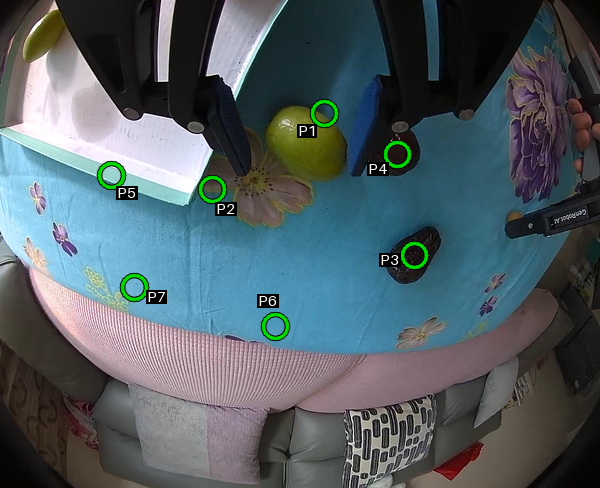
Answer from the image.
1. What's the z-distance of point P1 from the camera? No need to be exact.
Close to 13 cm.
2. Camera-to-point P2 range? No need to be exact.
Estimated at 15 cm.
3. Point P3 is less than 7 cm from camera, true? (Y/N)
N
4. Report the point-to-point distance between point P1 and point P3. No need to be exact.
About 13 cm, straight-line.
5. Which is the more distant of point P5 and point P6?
It's point P6.
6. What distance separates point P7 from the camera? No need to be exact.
Roughly 20 cm.
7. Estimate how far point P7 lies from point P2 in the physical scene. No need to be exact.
Best guess: 16 cm.
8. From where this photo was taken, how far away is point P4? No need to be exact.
Maybe 12 cm.
